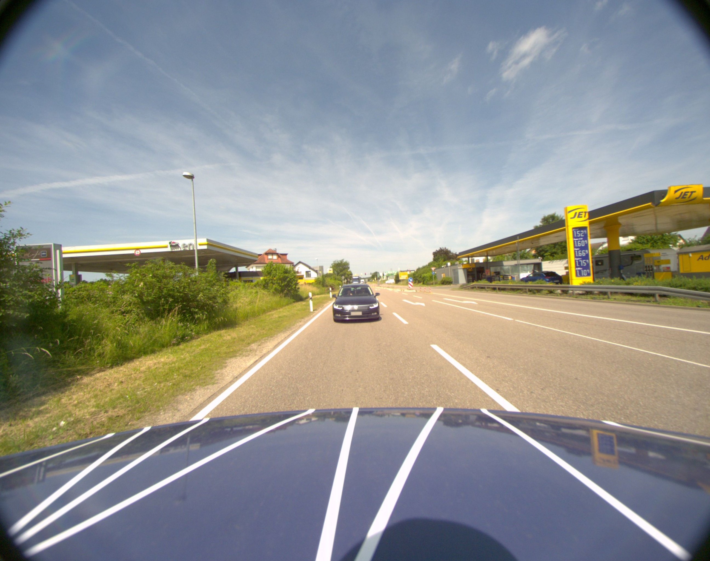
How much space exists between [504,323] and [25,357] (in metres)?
11.8

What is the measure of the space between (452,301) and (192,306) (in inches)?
595

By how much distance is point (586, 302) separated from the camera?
13.4 m

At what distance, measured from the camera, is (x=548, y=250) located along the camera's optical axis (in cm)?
5389

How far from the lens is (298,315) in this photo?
42.1 ft

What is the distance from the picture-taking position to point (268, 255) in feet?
182

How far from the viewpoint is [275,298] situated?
56.4 ft

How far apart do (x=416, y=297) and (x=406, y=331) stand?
1474cm

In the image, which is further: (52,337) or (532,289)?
(532,289)

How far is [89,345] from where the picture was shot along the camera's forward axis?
541 centimetres

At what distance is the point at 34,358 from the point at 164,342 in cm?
224

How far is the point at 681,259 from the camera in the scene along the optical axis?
1606cm

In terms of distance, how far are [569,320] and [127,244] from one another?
1305 inches

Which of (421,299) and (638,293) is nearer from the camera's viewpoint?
(638,293)

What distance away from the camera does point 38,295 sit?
4.61 metres

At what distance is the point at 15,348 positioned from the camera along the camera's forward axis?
15.1ft

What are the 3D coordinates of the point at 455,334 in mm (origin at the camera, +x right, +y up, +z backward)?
(2897, -1483, -7270)

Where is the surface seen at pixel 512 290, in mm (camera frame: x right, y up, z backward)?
(13401, -648, -21421)

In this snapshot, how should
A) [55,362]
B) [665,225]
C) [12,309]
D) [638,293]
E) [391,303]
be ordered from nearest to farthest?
[12,309]
[55,362]
[638,293]
[391,303]
[665,225]

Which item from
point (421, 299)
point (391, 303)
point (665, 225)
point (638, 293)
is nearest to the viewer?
point (638, 293)

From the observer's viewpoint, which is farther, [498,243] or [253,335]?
[498,243]

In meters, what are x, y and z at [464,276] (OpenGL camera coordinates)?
(18.01, 1.14, -41.52)

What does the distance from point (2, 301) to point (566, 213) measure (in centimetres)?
2476
